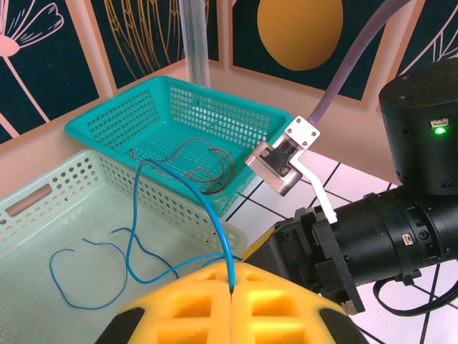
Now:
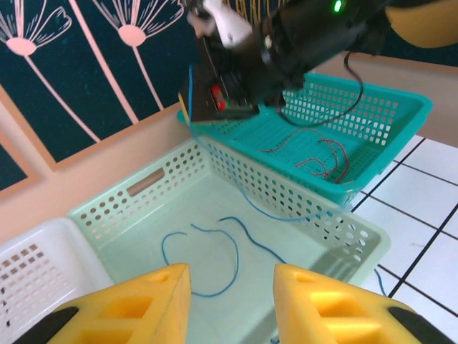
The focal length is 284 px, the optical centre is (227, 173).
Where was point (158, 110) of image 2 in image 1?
[43, 123]
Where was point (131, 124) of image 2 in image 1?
[10, 138]
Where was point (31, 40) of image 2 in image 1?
out of view
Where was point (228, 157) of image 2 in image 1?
[119, 170]
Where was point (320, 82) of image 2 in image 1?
[209, 96]
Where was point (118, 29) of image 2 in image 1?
out of view
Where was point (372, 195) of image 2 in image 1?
[250, 198]
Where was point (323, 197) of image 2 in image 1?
[199, 207]
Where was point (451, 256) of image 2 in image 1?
hidden
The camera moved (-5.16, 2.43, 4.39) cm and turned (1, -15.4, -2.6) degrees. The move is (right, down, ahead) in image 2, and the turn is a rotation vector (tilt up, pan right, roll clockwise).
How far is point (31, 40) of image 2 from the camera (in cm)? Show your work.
In image 1: out of view, so can't triangulate
Estimated depth ≈ 36.4 cm
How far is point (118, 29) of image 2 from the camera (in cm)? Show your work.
In image 1: out of view, so can't triangulate
Estimated depth ≈ 42.3 cm
